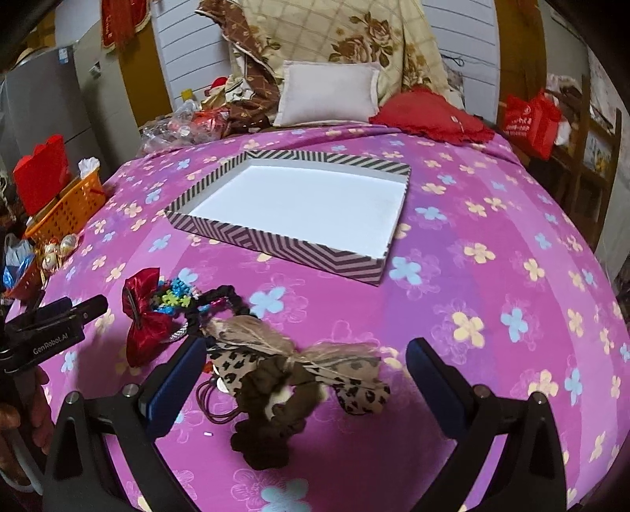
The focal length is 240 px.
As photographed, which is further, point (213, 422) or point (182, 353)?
point (213, 422)

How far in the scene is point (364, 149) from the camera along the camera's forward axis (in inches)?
18.83

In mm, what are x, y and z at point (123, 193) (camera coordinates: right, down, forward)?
(-547, -227, 550)

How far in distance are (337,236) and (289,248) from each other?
0.223ft

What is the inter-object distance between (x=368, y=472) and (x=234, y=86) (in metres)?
1.237

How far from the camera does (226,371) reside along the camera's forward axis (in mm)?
168

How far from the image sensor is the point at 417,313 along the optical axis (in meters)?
0.199

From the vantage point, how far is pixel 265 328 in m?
0.172

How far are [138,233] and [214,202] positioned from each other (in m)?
0.161

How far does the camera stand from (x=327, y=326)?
0.668ft

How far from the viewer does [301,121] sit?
80.2 centimetres

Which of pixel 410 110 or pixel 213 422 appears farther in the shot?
pixel 410 110

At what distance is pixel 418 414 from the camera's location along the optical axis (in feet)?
0.457

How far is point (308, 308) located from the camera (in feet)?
0.719

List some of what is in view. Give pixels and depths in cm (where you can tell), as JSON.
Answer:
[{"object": "red cushion", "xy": [433, 114], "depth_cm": 52.5}, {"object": "red satin bow", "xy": [144, 315], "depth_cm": 20.0}, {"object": "grey pillow", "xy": [329, 93], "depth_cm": 74.5}, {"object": "striped shallow box", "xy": [276, 242], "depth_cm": 24.6}, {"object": "orange basket", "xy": [63, 213]}, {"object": "red bag", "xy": [528, 118]}]

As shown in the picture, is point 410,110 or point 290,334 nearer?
point 290,334

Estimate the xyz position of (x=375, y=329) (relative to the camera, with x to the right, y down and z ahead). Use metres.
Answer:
(0.061, 0.051, 0.195)

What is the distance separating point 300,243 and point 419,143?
0.500 metres
